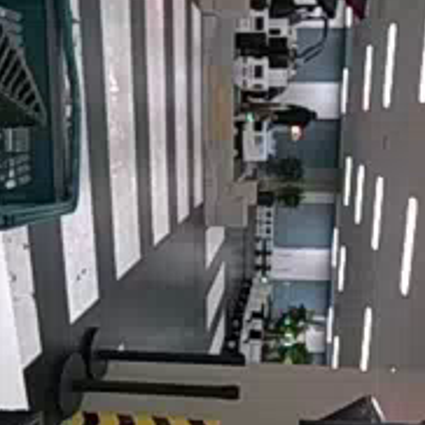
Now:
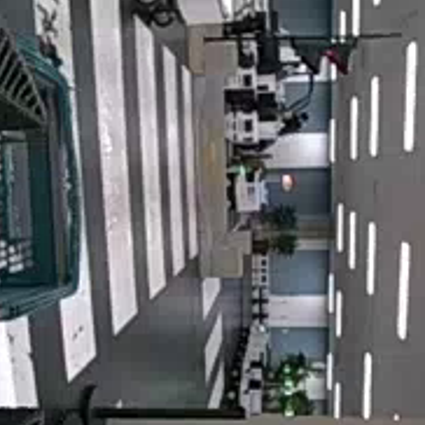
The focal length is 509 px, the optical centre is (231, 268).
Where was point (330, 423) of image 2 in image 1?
[328, 373]
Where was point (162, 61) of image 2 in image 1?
[171, 0]
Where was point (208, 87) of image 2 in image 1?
[219, 29]
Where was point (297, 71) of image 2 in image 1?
[311, 15]
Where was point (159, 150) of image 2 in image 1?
[166, 94]
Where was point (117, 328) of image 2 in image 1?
[120, 272]
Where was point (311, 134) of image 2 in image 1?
[323, 83]
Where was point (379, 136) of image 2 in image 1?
[393, 87]
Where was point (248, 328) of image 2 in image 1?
[251, 279]
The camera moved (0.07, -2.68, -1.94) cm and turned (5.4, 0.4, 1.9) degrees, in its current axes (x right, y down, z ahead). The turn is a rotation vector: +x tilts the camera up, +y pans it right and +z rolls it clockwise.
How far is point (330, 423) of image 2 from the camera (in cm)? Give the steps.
Match in image 1: (328, 373)
Lens distortion: small
With the camera's turn undone = (328, 373) rotated by (-5.4, -0.4, -1.9) degrees = (331, 421)
Parallax in y = 421 − 423 = -2 px, too small to triangulate
Estimated depth ≈ 310.5 cm
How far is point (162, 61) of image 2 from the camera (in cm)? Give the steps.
Match in image 1: (171, 0)
Lens distortion: small
With the camera's turn undone = (171, 0) rotated by (-5.4, -0.4, -1.9) degrees = (162, 60)
Parallax in y = 60 − 61 = -1 px, too small to triangulate
Estimated depth ≈ 471.0 cm
